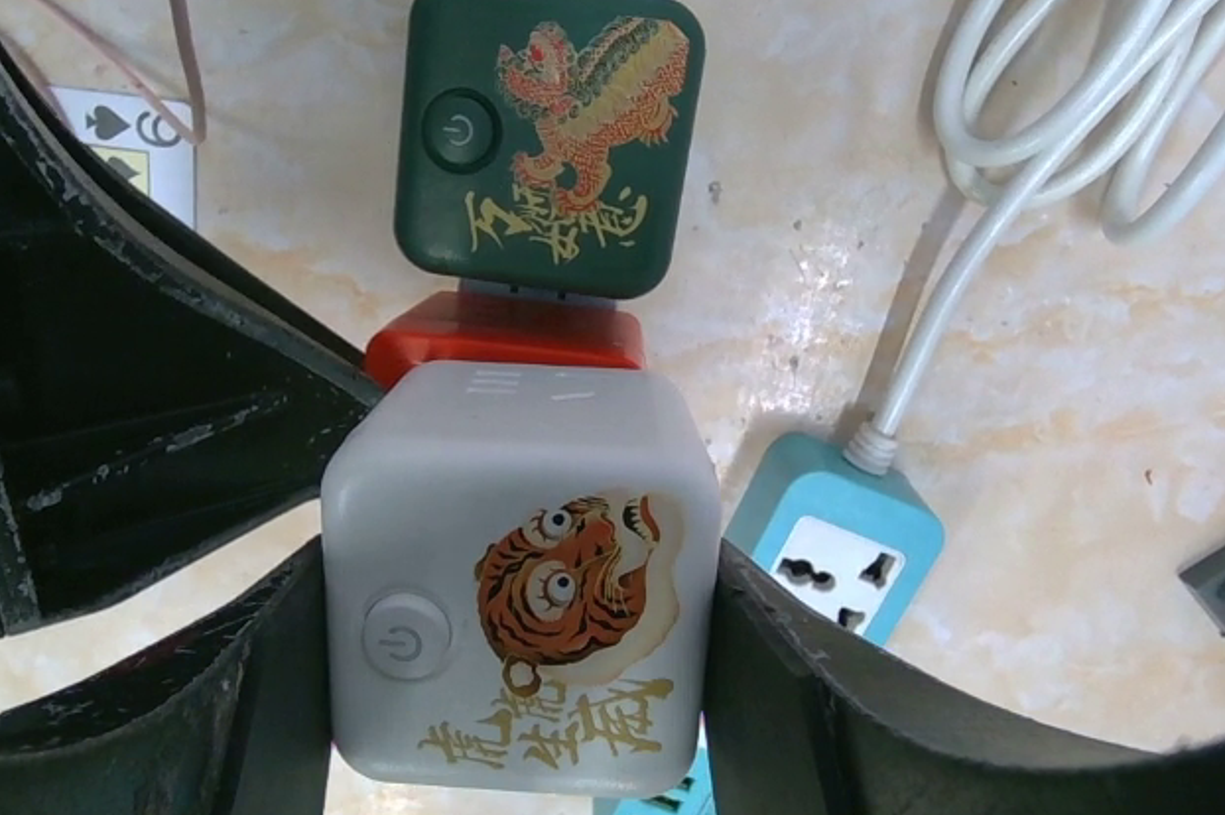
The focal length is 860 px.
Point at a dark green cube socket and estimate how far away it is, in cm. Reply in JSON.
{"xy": [556, 71], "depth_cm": 15.8}
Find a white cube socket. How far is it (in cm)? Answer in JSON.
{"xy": [520, 501], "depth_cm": 11.5}
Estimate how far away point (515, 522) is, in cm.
11.6
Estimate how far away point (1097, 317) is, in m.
0.247
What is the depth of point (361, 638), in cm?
12.0
